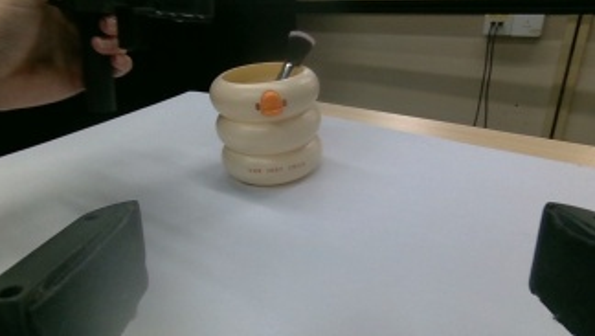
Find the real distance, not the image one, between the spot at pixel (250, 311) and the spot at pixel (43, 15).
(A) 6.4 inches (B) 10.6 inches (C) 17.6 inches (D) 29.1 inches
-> B
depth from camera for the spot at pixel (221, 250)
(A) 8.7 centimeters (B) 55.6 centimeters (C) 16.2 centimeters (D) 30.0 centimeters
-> D
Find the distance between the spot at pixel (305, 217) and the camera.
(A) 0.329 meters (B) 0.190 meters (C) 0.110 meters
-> A
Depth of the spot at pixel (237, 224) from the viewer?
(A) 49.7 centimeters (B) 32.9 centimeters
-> B
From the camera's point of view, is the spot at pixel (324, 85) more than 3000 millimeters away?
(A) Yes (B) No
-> B
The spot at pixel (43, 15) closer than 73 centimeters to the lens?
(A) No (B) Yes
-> B
